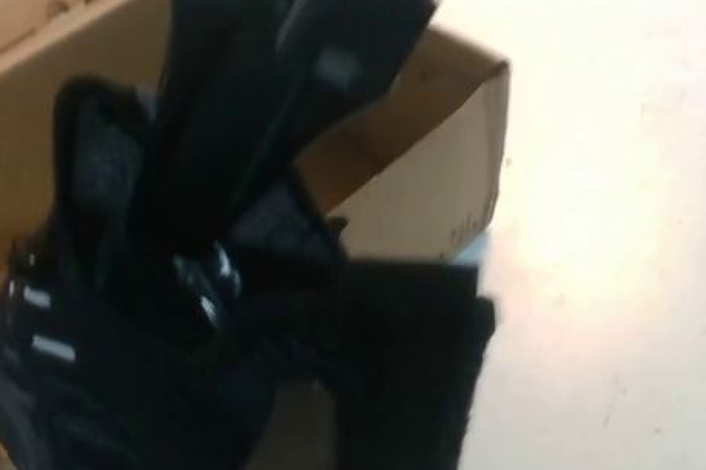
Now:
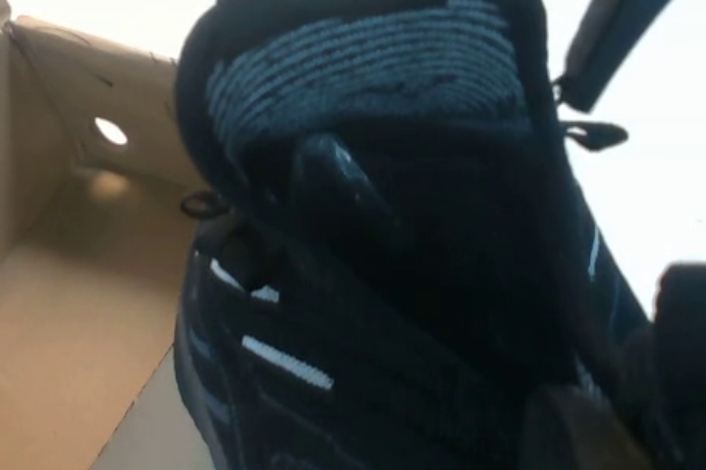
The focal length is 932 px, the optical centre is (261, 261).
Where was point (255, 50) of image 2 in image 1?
moved
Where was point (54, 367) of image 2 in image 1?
hidden
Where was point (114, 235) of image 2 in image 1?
hidden
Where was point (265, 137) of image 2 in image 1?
moved
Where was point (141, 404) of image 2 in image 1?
hidden
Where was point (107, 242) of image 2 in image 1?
hidden
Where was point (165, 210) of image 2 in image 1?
[323, 156]
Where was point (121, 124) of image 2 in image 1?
hidden
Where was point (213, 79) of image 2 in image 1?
moved
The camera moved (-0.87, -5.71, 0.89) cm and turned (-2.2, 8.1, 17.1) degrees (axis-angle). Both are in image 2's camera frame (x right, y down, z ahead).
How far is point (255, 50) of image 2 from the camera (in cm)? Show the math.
Match in image 1: it moved, so can't triangulate
Depth: about 14.1 cm
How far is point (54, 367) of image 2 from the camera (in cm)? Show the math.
Match in image 1: hidden, so can't triangulate
Depth: about 56.2 cm
